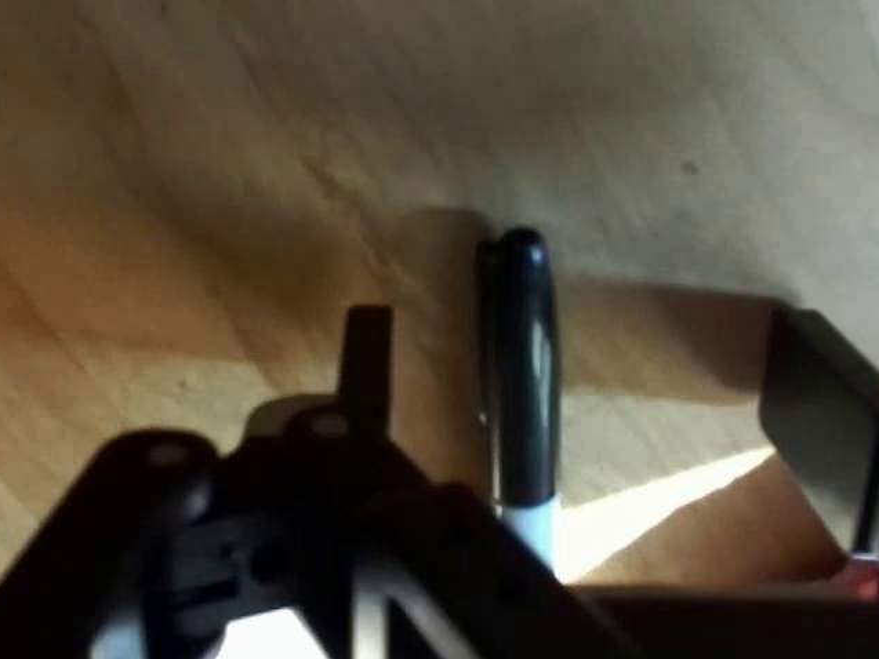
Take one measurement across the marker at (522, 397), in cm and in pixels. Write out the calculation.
Physical size: about 1.3 cm
Edge pixels: (482, 399), (561, 396)
Apparent size = sqrt((561 - 482)^2 + (399 - 396)^2) = 79 px
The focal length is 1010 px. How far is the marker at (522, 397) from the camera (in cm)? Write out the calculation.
Depth = focal length * physical size / apparent size = 1010 * 1.3 / 79 = 16.6 cm
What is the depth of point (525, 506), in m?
0.177
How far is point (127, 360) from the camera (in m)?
0.187
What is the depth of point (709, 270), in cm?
16.4
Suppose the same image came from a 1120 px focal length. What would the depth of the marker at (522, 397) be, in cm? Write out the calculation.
Depth = focal length * physical size / apparent size = 1120 * 1.3 / 79 = 18.4 cm
